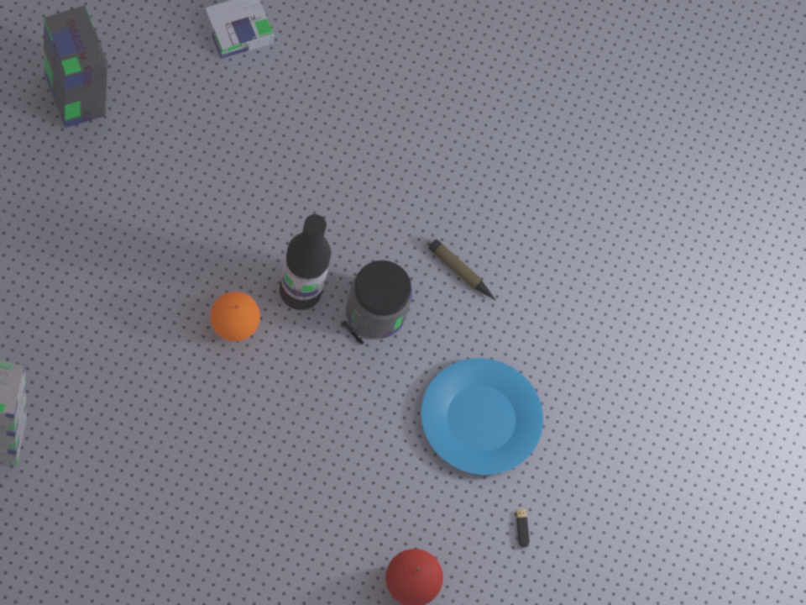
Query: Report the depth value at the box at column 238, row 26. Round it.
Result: 12 feet.
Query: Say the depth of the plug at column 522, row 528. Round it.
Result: 12 feet.
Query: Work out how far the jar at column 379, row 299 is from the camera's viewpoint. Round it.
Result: 12 feet.
